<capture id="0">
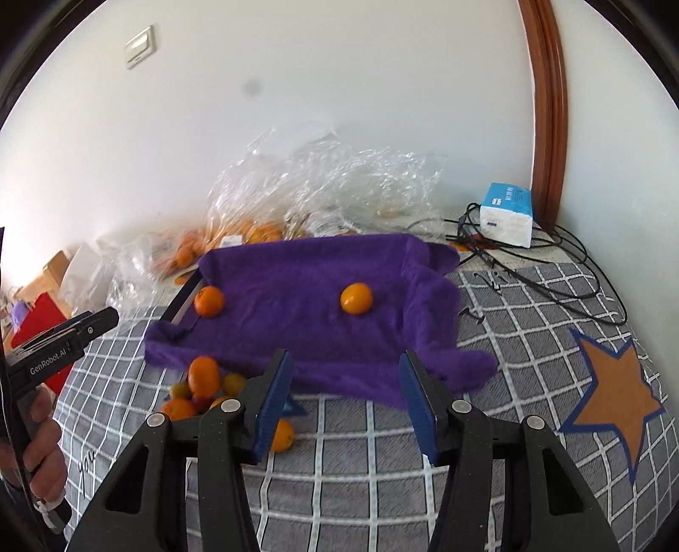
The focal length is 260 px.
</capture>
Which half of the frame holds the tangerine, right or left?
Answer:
left
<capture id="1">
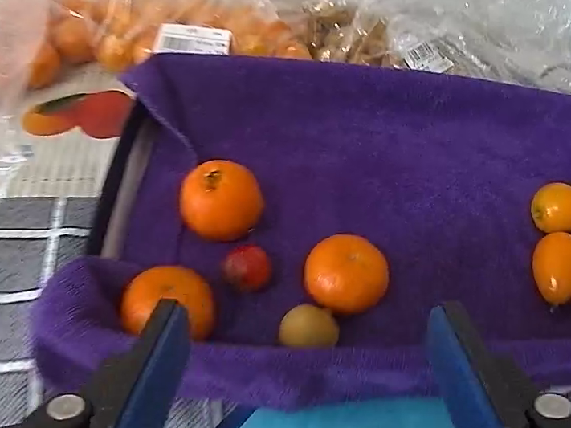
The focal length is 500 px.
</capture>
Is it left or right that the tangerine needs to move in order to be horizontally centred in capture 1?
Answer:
right
